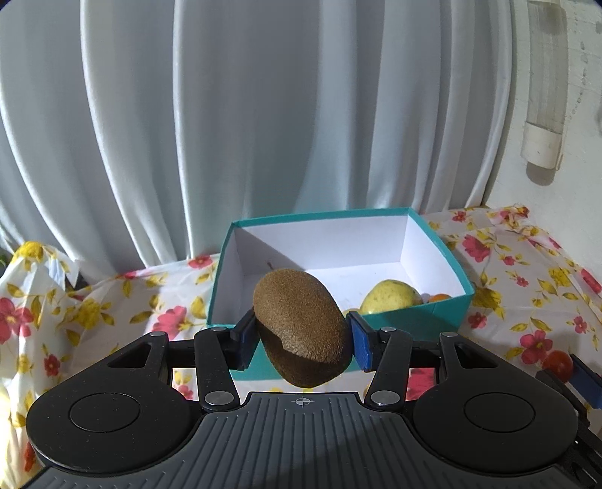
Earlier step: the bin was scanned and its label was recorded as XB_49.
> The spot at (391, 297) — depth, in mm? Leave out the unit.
273
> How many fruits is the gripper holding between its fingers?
The gripper is holding one fruit.
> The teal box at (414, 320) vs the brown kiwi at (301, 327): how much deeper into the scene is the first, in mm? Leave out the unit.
151
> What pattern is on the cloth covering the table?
Flowers and leaves
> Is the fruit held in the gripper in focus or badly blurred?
In focus
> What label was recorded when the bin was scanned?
The recorded bin label was XB_49.
